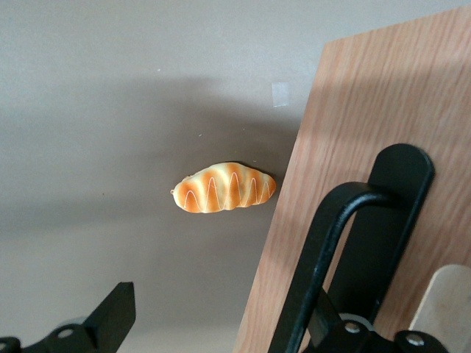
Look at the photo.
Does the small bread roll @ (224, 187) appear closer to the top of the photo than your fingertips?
yes
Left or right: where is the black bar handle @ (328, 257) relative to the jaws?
right
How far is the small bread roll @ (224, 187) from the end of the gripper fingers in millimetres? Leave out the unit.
188
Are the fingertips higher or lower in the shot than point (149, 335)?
higher
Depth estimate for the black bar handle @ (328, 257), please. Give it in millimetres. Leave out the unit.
118
